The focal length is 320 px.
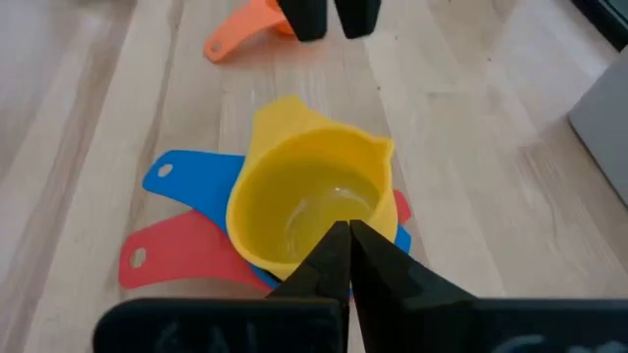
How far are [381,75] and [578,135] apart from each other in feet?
0.61

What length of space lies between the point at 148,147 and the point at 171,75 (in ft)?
0.27

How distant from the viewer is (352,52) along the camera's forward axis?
31.9cm

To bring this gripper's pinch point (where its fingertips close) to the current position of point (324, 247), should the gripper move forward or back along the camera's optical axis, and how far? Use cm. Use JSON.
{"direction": "back", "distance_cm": 2.7}

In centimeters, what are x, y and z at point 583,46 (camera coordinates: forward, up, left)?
(36.2, 15.3, -30.6)

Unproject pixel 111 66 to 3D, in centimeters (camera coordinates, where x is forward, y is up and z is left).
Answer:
(28.1, 10.1, 18.2)

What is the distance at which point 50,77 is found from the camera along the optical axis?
0.878ft

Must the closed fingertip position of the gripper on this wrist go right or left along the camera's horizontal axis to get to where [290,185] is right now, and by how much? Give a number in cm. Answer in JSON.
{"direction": "left", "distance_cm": 2.3}

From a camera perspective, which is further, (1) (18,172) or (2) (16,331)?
(1) (18,172)

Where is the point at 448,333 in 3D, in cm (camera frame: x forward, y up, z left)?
(4.1, -2.0, -1.7)

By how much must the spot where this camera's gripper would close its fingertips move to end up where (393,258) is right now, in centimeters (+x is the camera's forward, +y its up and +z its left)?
(-3.4, 0.0, -0.8)

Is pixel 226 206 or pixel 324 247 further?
pixel 226 206

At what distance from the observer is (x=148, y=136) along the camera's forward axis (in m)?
0.24

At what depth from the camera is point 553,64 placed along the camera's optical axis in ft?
1.12

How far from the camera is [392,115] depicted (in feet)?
0.92

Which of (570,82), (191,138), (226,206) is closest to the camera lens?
(226,206)

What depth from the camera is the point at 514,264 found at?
0.22 m

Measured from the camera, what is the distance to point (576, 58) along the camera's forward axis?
349 millimetres

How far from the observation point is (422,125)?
0.28 meters

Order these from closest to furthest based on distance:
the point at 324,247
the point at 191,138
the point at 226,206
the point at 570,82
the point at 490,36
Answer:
1. the point at 324,247
2. the point at 226,206
3. the point at 191,138
4. the point at 570,82
5. the point at 490,36

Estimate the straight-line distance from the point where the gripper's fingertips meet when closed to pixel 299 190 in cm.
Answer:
6.0

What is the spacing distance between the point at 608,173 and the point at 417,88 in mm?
170

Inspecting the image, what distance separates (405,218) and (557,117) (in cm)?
19.8

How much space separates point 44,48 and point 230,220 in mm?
290

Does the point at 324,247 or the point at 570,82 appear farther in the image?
the point at 570,82

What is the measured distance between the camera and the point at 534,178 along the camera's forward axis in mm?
256

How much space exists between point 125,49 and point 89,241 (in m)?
0.19
